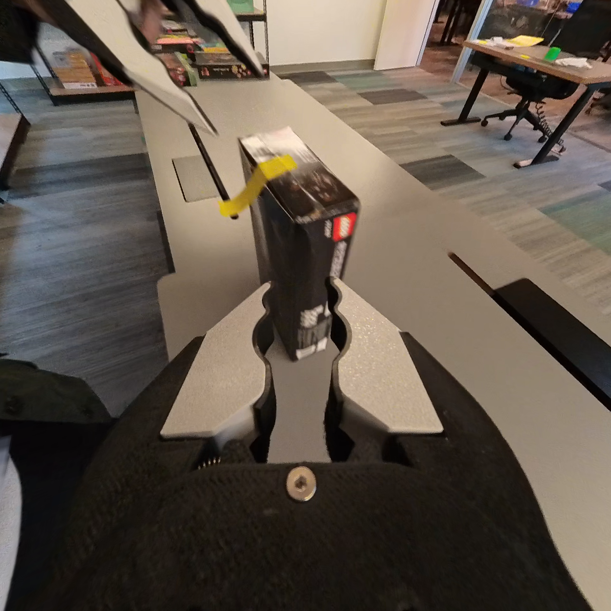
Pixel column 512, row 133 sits 2.92 meters from the camera.
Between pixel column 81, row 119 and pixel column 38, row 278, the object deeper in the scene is pixel column 81, row 119.
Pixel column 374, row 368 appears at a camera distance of 0.08 meters.
